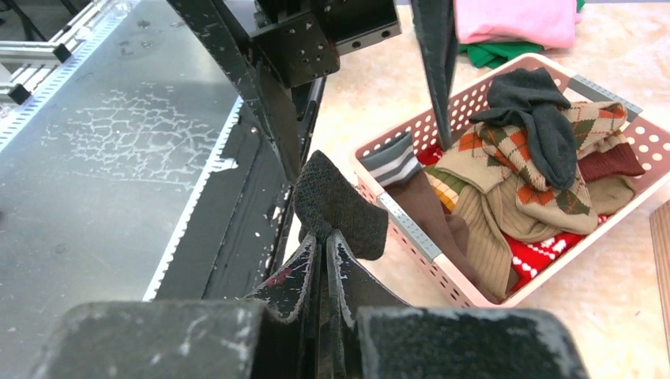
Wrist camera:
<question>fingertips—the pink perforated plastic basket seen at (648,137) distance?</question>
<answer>around 0.407m</answer>
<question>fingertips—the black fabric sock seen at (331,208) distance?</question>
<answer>around 0.014m</answer>
